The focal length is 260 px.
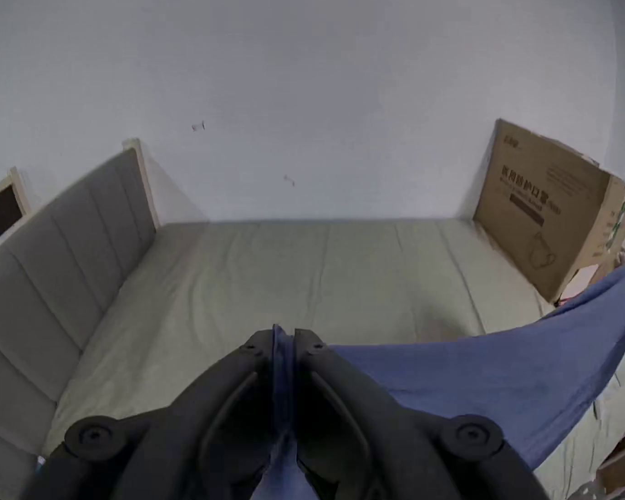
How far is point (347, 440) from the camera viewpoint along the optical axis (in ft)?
0.205

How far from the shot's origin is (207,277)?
75.0cm

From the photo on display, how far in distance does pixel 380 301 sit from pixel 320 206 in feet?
1.604

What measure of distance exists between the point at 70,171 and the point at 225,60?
0.879m

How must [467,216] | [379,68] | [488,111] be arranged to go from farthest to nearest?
[467,216] > [488,111] > [379,68]

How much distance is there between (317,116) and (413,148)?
402mm

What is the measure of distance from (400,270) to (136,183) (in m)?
0.977

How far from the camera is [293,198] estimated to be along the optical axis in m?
1.012

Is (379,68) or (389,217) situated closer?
(379,68)

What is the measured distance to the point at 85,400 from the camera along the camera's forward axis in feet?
1.219

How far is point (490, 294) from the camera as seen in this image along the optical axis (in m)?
0.732

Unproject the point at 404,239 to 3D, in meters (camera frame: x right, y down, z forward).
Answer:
(0.359, -0.037, 0.970)

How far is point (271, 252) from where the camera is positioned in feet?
2.846

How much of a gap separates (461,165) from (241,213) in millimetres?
979

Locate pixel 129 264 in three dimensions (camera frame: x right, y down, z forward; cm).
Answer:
(-61.4, 6.3, 73.4)

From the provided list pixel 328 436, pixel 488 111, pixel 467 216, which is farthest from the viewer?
pixel 467 216

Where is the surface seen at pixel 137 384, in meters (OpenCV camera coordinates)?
(-0.379, 0.316, 0.445)

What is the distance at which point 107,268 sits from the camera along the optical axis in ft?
2.012

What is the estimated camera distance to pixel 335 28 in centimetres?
64.2

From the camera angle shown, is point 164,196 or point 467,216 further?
point 467,216

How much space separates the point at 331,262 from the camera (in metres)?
0.842

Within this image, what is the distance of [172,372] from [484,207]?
1372 mm

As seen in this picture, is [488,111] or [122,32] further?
[488,111]
